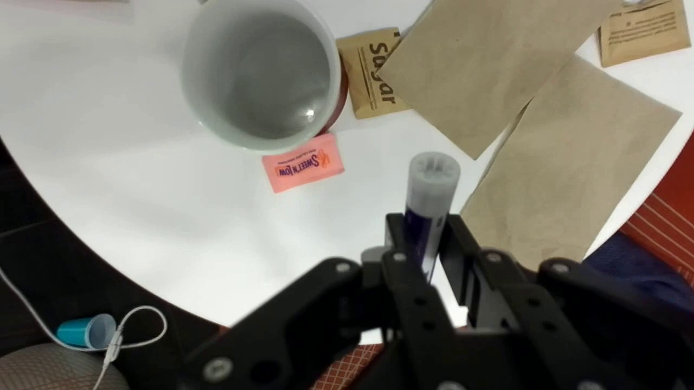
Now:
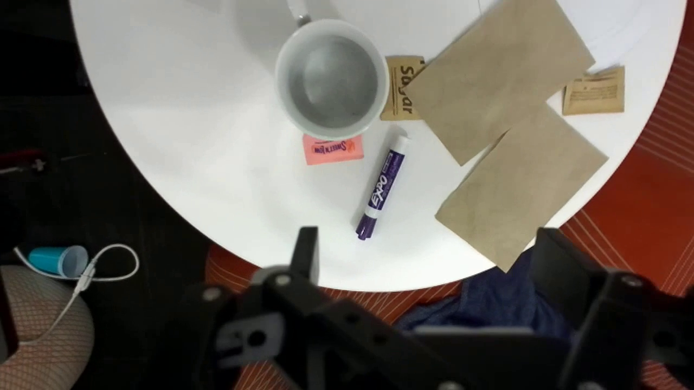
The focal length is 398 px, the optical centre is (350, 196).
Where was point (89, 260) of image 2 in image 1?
[116, 327]
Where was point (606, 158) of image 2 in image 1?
[678, 114]
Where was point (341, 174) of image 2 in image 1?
[320, 197]
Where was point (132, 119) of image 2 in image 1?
[53, 175]
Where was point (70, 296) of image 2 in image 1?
[101, 368]
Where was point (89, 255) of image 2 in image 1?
[116, 323]
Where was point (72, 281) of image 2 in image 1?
[101, 352]
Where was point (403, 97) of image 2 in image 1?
[380, 84]
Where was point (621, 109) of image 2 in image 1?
[686, 43]
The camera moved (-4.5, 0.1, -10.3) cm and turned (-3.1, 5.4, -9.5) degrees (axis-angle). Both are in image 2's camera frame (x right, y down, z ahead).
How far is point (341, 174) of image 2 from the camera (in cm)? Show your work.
In image 1: (320, 197)
Lens distortion: small
Corrected for the turn = (320, 197) rotated by (3.1, -5.4, 9.5) degrees = (284, 167)
Parallax in x = 284 − 341 = -57 px
Pixels from centre = 284 − 350 = -66 px
Depth = (focal length × move right − pixels from centre × move ahead) / parallax = (398 × (-4.5) − (-66) × (-10.3)) / (-57) = (-1791 − 679.8) / (-57) = -2470.8 / (-57) = 43.3 cm
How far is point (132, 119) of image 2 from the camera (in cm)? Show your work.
In image 1: (53, 175)
Lens distortion: small
Corrected for the turn = (53, 175) rotated by (3.1, -5.4, 9.5) degrees = (-2, 94)
Parallax in x = -2 − 132 = -134 px
Pixels from centre = -2 − 350 = -352 px
Depth = (focal length × move right − pixels from centre × move ahead) / parallax = (398 × (-4.5) − (-352) × (-10.3)) / (-134) = (-1791 − 3625.6) / (-134) = -5416.6 / (-134) = 40.4 cm
